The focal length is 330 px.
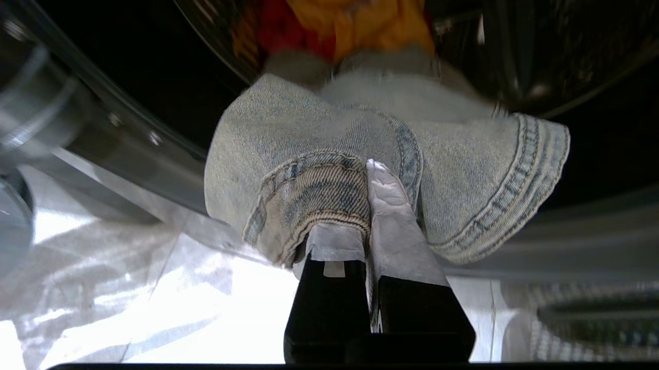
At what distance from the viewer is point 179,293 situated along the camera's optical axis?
67.5 centimetres

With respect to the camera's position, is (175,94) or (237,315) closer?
(175,94)

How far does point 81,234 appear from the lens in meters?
0.733

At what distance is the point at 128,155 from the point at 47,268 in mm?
586

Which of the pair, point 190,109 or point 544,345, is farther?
point 544,345

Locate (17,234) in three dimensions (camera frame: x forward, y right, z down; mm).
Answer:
(298, -280, 44)

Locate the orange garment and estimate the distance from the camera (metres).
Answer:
(356, 20), 0.477 metres

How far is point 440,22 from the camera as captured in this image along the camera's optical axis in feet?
1.857

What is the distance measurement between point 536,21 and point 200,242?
2.340 ft

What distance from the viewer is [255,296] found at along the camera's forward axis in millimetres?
667

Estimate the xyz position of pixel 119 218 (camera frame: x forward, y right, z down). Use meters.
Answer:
(0.714, -0.453, 0.071)

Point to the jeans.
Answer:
[318, 133]

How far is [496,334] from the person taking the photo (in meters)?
0.630

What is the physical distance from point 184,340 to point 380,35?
2.114 ft

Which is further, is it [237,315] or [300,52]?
[237,315]

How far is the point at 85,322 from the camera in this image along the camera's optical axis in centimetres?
65.9

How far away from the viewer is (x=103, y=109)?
0.286 metres

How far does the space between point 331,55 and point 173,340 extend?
1.955ft

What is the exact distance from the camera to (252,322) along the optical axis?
64.9 cm
